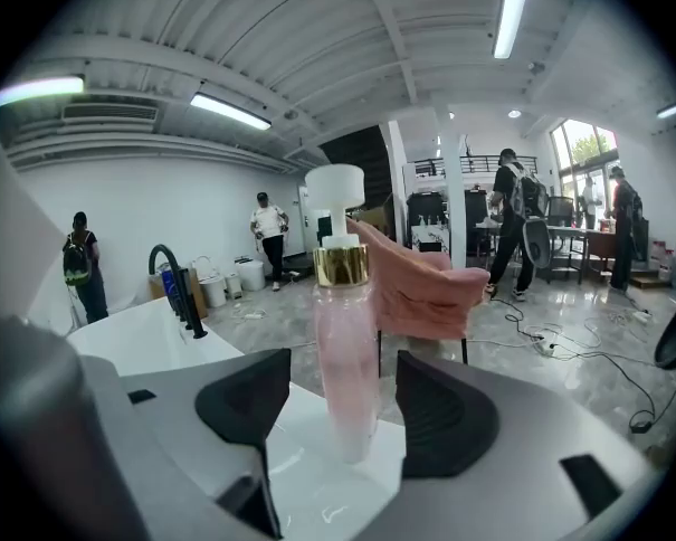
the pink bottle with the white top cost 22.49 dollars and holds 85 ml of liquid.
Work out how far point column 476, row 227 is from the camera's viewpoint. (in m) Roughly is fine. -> Estimated at 2.0m.
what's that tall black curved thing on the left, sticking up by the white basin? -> it's a black faucet.
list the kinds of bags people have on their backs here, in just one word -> backpacks
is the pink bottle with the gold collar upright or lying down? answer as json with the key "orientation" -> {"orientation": "upright"}
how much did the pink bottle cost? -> the pink bottle cost 22.49 dollars.
